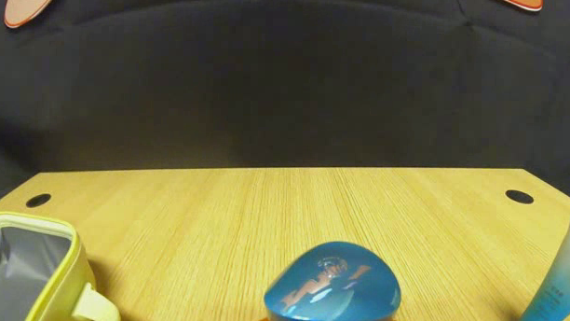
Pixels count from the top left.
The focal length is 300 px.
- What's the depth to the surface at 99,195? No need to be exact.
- 45 centimeters
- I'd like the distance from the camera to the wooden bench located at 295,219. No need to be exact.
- 35 centimeters
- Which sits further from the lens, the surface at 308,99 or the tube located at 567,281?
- The surface at 308,99
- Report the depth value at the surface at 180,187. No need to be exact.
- 47 centimeters
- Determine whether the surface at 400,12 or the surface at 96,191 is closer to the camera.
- The surface at 400,12
